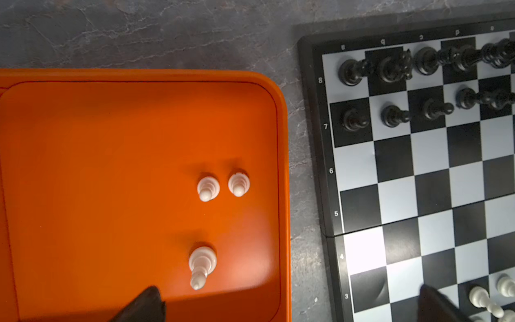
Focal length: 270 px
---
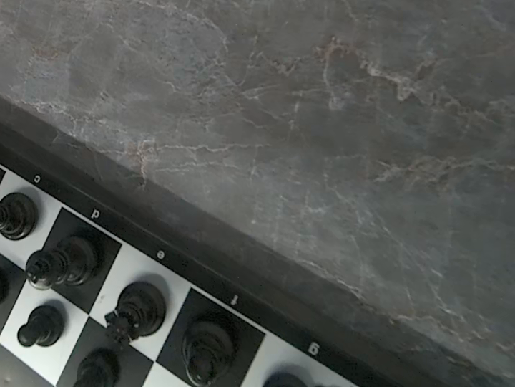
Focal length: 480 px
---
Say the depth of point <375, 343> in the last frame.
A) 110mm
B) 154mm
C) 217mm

C)

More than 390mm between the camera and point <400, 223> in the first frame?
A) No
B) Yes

A)

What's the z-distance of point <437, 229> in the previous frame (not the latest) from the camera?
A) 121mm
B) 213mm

B)

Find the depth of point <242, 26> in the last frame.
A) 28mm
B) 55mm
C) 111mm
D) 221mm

D)

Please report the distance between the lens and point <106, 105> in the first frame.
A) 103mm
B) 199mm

B)

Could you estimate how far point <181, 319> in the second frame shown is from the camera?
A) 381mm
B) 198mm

B)

